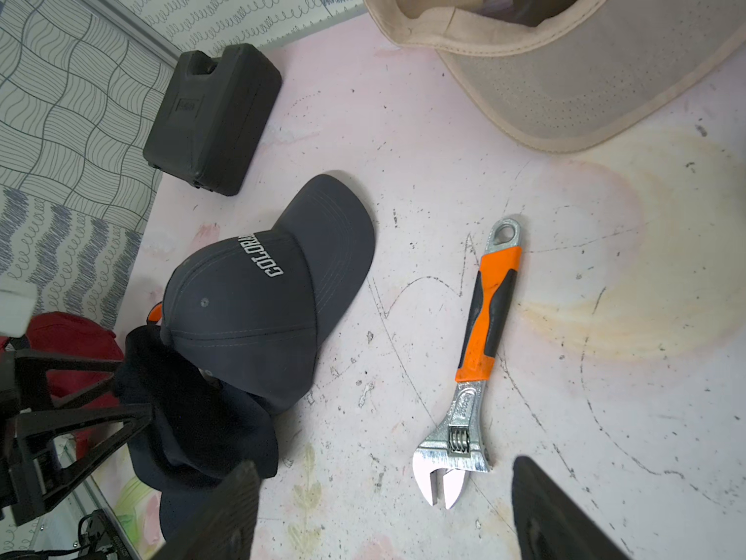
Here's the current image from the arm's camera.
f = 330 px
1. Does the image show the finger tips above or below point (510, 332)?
below
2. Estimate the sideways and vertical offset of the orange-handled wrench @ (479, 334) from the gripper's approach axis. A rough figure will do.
7 cm right; 5 cm down
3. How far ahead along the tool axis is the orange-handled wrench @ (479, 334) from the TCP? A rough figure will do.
approximately 14 cm
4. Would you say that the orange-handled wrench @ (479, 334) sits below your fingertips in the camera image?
no
